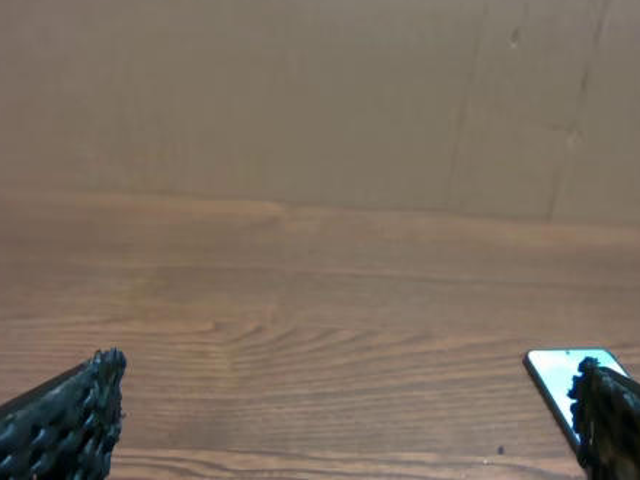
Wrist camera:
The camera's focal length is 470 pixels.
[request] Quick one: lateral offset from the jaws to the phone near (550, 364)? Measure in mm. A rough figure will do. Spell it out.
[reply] Right: one hundred fifty-six millimetres
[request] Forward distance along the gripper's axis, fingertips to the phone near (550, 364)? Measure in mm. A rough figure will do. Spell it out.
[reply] Two hundred seventeen millimetres
